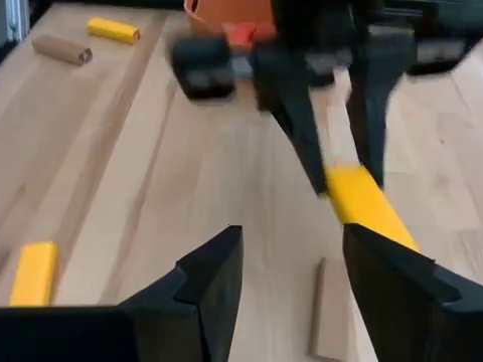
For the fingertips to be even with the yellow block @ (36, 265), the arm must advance 0.11 metres.
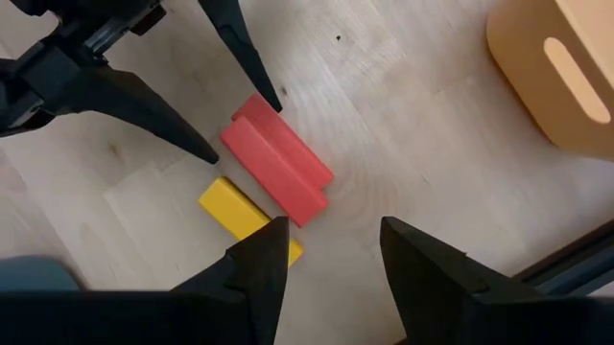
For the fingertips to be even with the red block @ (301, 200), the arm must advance 0.07 metres.
